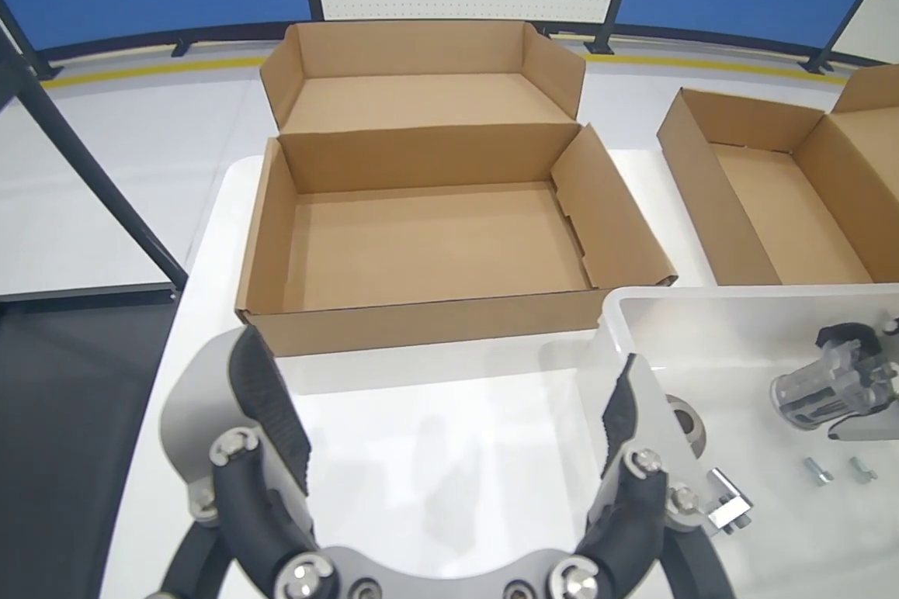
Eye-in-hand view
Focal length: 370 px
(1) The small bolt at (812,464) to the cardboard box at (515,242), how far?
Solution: approximately 31.3 centimeters
